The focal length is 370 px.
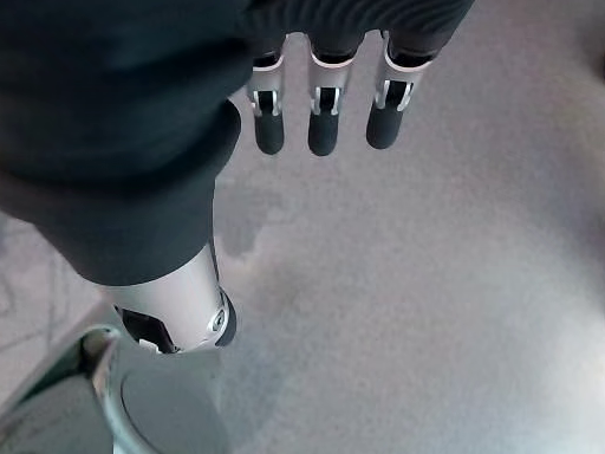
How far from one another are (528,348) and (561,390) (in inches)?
3.26

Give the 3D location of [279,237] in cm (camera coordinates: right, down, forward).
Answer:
(-3.3, 1.4, 52.0)

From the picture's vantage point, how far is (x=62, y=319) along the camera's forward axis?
18.18 inches

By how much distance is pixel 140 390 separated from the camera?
0.224m

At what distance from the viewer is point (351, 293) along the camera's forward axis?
0.533 meters

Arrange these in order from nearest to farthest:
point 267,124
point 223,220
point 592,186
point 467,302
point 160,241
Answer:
point 160,241, point 267,124, point 223,220, point 467,302, point 592,186

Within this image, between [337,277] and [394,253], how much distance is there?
0.301 ft

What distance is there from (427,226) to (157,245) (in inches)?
20.34

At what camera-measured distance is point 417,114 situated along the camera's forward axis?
57.9 cm

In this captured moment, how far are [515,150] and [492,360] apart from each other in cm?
32.1

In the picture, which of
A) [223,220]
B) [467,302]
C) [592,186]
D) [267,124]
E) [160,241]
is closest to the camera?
[160,241]

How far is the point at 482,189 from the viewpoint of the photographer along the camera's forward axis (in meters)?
0.589

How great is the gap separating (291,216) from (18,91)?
18.48 inches

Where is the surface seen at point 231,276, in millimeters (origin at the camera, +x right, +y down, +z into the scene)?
(-98, 67, 502)

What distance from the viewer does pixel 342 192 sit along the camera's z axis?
0.544 meters

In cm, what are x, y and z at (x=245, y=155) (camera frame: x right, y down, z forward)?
(-8.2, -10.1, 52.2)

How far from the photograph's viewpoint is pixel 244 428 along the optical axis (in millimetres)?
488

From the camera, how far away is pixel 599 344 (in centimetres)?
60.5

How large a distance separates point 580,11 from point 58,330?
3.113 ft

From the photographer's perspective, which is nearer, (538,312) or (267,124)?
(267,124)

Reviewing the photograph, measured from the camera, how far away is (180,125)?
0.074m

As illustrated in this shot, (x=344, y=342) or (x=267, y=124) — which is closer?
(x=267, y=124)

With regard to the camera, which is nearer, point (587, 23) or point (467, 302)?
point (467, 302)
